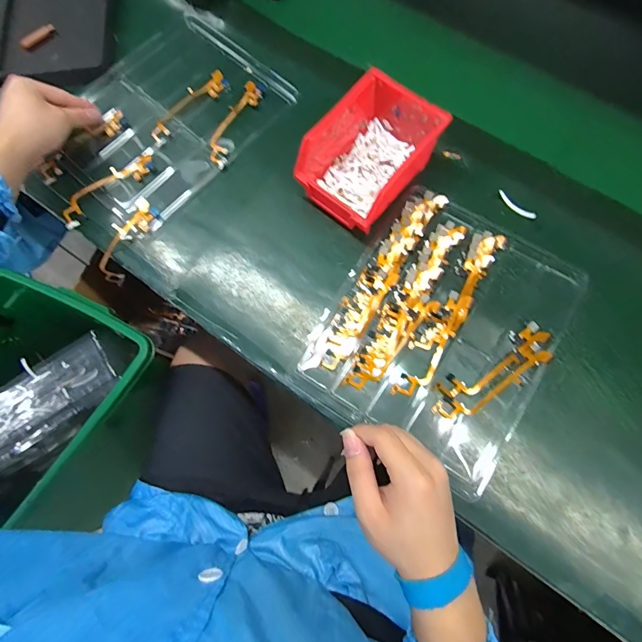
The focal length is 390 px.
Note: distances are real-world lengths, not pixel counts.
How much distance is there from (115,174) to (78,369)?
32.1cm

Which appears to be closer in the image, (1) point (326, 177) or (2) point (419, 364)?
(2) point (419, 364)

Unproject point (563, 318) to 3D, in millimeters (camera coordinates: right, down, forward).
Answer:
(263, -3, 419)

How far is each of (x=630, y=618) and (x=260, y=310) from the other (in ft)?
1.476

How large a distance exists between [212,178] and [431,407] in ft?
1.223

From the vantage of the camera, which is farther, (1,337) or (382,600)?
(1,337)

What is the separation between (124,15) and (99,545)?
0.671 metres

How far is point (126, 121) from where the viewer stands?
1.641ft

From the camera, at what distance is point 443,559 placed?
27.9 centimetres

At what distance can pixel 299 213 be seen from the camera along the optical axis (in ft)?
1.525

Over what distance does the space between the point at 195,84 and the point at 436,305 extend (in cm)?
43.4

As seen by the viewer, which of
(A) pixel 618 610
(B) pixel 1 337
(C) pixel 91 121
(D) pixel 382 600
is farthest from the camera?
(B) pixel 1 337

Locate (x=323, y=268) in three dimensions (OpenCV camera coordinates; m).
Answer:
(0.003, -0.060, 0.441)

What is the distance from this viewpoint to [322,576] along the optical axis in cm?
40.6

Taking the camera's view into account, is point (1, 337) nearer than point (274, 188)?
No

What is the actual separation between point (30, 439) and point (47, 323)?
0.743 feet

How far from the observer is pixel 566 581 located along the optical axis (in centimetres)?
35.4

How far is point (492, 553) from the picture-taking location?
97.1cm

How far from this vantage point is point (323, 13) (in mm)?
582

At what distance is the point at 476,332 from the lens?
409mm

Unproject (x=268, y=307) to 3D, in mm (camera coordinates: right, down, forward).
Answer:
(-59, -15, 435)

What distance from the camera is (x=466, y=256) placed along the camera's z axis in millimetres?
430

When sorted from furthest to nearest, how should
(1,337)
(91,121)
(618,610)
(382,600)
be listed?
(1,337) → (91,121) → (382,600) → (618,610)
